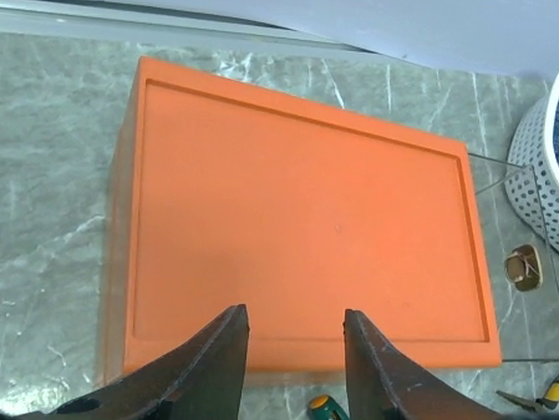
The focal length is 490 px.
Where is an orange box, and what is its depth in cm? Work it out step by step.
Pixel: (289, 207)
Edge pixels: (292, 95), (300, 373)
Size in pixels = sqrt((300 - 292)^2 + (373 - 95)^2) = 278 px
Actual size ≈ 16.2 cm
Distance = focal length * actual size / size in pixels = 490 * 16.2 / 278 = 28.6 cm
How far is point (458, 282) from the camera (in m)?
0.319
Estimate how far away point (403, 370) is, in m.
0.095
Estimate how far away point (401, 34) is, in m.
0.574
